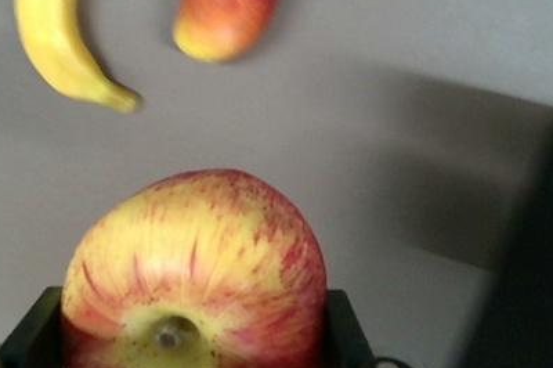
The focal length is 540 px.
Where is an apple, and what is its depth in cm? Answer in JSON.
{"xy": [194, 288], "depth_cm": 11.9}
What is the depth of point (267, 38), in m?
0.393
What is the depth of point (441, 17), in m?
0.377
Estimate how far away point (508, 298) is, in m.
0.383
